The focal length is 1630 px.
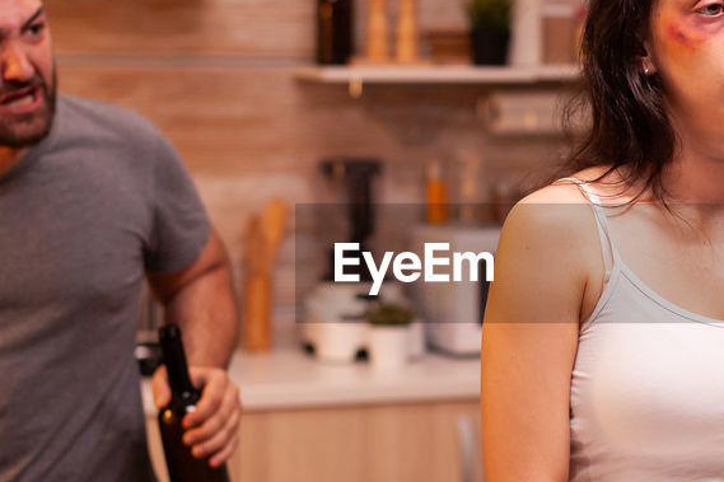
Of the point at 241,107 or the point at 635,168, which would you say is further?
the point at 241,107

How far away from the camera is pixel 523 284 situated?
1359 mm

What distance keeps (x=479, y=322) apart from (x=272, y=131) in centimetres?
61

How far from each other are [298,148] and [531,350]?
7.22 feet

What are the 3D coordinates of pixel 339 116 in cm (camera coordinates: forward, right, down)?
(352, -5, -27)

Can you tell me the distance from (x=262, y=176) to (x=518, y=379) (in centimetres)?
219

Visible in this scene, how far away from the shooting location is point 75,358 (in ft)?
6.35

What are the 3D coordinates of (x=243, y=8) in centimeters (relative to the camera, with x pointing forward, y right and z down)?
(347, -24, -49)

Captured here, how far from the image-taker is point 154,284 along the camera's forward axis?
2.14 m

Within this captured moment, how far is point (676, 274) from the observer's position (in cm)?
138

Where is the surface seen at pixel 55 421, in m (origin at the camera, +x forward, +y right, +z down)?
(1.92, -0.35, 0.21)

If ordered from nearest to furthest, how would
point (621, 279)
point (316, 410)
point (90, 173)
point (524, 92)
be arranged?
point (621, 279) → point (90, 173) → point (316, 410) → point (524, 92)

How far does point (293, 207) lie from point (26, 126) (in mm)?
1648

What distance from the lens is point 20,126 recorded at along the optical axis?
1861 millimetres

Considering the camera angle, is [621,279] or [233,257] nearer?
[621,279]

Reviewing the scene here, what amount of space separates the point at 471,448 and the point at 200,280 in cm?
106

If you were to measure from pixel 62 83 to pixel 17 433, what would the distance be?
62.2 inches

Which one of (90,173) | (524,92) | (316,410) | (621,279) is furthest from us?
(524,92)

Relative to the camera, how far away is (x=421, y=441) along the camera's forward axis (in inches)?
120

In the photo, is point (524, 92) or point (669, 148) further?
point (524, 92)

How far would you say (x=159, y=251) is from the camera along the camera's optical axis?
2070mm

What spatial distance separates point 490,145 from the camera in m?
3.59

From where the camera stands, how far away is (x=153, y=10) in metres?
3.43
